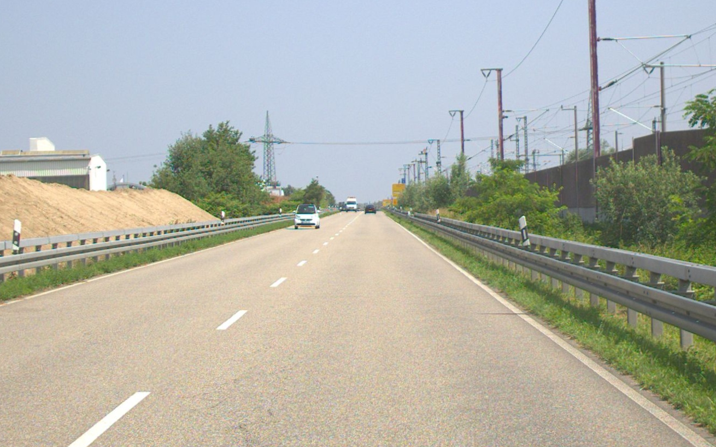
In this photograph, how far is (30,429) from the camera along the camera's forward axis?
12609mm

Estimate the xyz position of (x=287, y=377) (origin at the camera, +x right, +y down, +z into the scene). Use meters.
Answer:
(-0.61, 1.33, 16.21)

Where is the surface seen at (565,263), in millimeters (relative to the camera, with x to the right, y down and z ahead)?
(3413, 660, 30753)

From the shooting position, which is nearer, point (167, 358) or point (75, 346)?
point (167, 358)

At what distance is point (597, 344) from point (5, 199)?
116ft

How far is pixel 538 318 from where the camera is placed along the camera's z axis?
972 inches

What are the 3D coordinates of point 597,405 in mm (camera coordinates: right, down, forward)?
(1805, 1366, 14075)

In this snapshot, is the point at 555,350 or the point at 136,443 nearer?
the point at 136,443

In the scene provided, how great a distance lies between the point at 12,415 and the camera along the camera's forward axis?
44.2 ft

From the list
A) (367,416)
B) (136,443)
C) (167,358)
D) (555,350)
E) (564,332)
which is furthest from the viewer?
(564,332)

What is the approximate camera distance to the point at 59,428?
41.4ft

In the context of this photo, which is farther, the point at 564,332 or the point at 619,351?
the point at 564,332

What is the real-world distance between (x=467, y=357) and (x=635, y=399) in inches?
157

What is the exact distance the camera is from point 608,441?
1198 cm

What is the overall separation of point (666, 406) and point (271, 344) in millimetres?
6641

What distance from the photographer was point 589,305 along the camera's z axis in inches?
1015

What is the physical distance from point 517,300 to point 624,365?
36.9 ft

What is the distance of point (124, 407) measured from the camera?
545 inches

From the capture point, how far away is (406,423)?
42.7ft

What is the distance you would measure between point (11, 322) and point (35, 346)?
455 cm

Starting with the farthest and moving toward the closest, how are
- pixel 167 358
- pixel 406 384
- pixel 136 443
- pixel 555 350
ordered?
pixel 555 350, pixel 167 358, pixel 406 384, pixel 136 443

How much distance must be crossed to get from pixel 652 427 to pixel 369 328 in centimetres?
999

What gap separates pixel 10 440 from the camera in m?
12.0
